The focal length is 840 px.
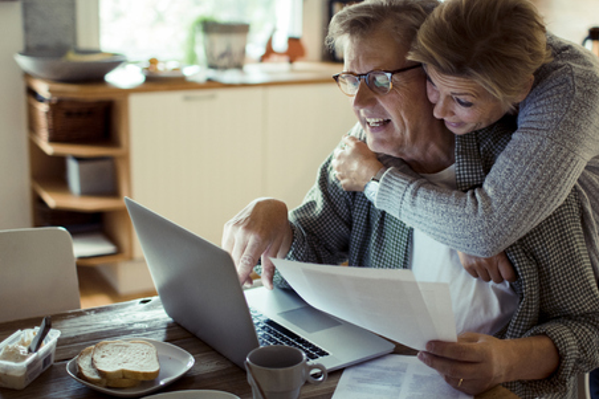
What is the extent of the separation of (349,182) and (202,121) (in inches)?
85.9

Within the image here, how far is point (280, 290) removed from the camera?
171 cm

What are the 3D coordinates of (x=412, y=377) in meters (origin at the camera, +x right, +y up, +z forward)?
(0.18, -0.28, 1.34)

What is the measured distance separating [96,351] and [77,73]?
225 centimetres

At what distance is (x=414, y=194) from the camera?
1.49 m

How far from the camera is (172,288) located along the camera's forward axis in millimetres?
1525

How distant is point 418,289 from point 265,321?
18.6 inches

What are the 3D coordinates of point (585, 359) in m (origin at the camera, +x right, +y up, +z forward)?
(0.48, -0.27, 1.39)

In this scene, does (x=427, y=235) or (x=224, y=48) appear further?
(x=224, y=48)

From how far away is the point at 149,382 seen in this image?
4.38 ft

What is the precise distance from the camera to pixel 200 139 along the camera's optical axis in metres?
3.74

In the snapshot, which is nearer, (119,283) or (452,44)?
(452,44)

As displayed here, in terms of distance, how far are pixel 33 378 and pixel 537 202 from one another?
33.7 inches

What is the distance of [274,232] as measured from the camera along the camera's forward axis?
66.1 inches

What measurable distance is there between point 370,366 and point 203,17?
287 cm

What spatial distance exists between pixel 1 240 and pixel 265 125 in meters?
2.14

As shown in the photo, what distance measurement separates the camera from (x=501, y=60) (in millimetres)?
1331

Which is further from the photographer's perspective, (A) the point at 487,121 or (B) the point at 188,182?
(B) the point at 188,182

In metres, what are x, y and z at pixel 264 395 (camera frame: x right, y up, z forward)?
(-0.05, -0.27, 1.17)

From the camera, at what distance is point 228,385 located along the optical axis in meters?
1.34

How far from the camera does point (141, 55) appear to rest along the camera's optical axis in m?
4.16
